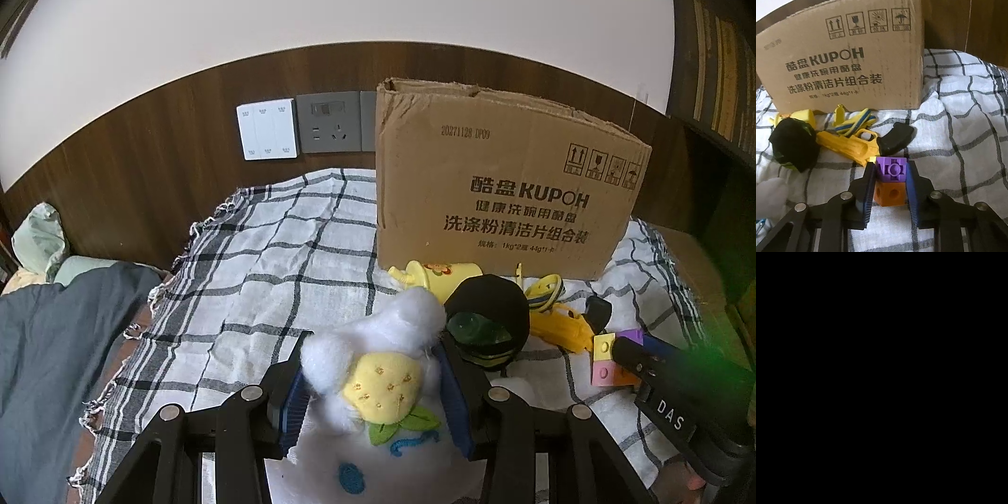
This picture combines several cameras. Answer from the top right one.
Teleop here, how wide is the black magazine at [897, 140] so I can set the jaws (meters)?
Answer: 0.026 m
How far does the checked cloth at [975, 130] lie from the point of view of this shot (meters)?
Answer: 0.168 m
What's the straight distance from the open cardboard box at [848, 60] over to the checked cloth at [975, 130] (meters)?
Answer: 0.169 m
